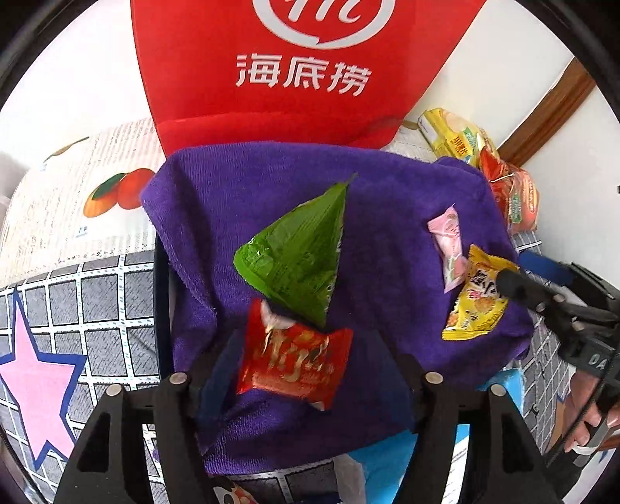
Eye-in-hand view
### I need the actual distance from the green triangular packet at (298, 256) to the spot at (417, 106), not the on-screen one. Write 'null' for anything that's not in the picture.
About 33.6 cm

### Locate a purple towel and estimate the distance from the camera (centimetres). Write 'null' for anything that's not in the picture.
(388, 240), 18.9 cm

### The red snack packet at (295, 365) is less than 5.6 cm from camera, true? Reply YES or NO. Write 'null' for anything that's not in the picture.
NO

